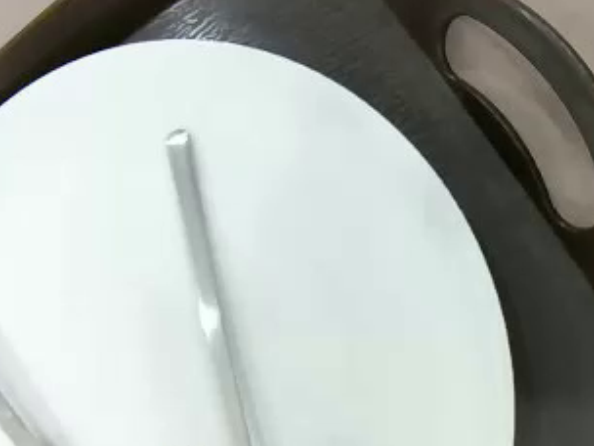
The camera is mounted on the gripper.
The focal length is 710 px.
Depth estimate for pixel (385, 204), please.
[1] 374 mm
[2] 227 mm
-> 2
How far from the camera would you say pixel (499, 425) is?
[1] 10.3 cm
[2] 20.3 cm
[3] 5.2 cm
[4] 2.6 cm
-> 2
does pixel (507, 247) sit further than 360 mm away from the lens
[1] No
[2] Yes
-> 1
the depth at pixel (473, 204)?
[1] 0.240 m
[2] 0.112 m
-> 1
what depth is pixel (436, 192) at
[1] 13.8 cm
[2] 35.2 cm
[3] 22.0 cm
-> 3
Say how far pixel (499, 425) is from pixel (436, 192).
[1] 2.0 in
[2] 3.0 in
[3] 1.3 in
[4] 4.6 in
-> 2
